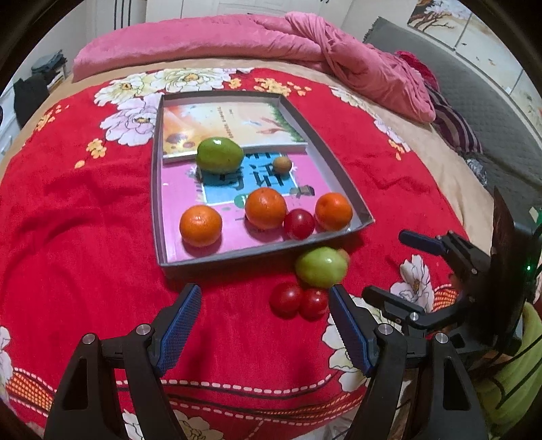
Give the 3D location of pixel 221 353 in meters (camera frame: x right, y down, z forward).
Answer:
(-0.038, 0.101, 0.149)

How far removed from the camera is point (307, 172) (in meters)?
0.276

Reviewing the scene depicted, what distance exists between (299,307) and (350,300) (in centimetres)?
9.4

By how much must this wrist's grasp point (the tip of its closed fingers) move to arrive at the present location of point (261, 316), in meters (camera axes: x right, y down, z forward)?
(-0.004, 0.040, 0.044)

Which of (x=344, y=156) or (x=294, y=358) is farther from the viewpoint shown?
(x=344, y=156)

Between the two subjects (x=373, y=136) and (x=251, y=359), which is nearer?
(x=251, y=359)

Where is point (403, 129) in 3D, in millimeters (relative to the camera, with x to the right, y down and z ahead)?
(437, -327, 507)

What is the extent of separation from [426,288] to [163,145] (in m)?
0.408

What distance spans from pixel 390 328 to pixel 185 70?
22.09 inches

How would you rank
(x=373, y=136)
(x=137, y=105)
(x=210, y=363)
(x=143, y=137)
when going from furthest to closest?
1. (x=373, y=136)
2. (x=137, y=105)
3. (x=143, y=137)
4. (x=210, y=363)

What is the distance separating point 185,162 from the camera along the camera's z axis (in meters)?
0.233

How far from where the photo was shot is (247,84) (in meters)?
0.367

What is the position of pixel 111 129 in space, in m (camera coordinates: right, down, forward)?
(-0.238, -0.158, 0.227)

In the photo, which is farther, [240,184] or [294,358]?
[240,184]

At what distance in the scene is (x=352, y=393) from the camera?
15.7cm

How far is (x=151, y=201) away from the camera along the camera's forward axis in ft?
0.541

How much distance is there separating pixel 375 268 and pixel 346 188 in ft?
0.352

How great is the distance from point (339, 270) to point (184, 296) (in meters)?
0.134

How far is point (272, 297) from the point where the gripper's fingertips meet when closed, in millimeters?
54

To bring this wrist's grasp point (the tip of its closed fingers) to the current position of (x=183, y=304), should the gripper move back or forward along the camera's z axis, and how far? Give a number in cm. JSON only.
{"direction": "back", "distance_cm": 3.8}

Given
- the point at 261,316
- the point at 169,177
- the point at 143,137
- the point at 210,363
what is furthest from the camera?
the point at 143,137

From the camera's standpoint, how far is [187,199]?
8.24 inches

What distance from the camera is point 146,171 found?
0.213m

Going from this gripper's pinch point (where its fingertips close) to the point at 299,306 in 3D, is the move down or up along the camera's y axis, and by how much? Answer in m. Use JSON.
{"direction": "down", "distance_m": 0.034}

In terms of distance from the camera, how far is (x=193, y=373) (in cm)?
13.3

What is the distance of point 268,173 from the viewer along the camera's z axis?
0.255 m

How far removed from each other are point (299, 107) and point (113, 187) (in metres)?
0.359
